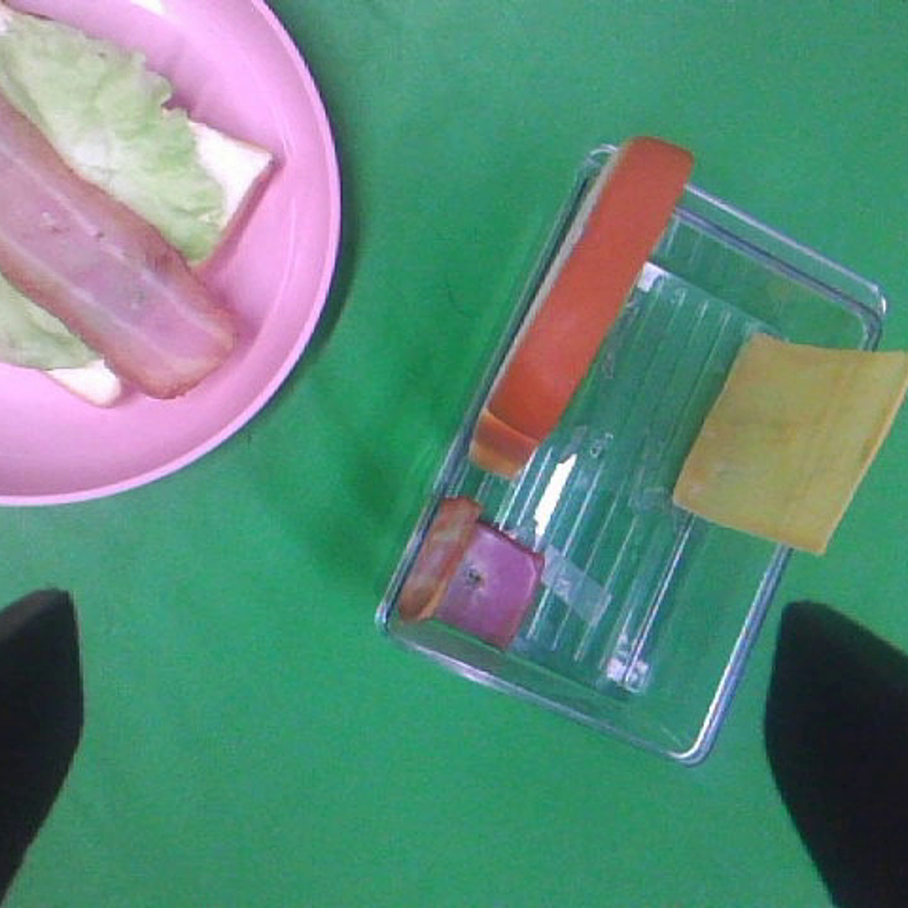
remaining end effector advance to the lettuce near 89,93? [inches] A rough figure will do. 10in
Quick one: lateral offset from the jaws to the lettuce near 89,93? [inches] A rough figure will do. 4in left
